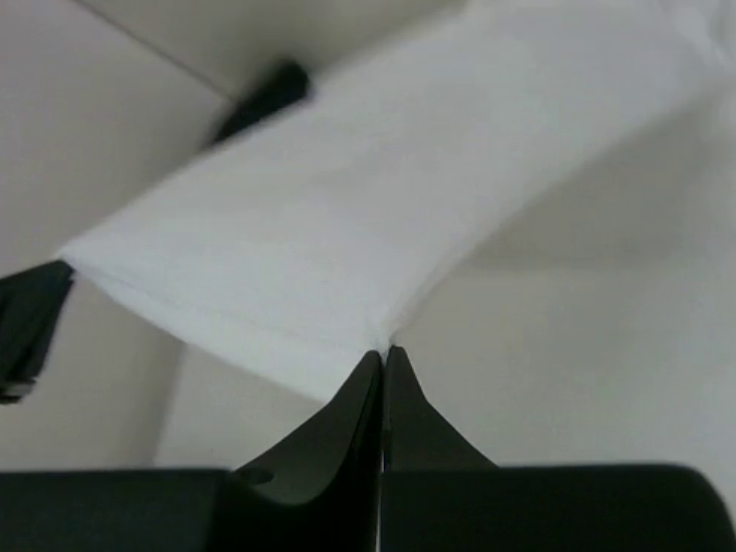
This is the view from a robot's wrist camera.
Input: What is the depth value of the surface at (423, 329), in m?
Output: 0.521m.
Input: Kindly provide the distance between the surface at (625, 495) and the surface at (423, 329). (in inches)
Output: Roughly 19.4in in a straight line.
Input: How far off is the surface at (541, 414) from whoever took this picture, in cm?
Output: Roughly 41.0cm.
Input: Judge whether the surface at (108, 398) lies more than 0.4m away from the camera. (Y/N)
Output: Y
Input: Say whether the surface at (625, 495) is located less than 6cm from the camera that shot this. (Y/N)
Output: Y
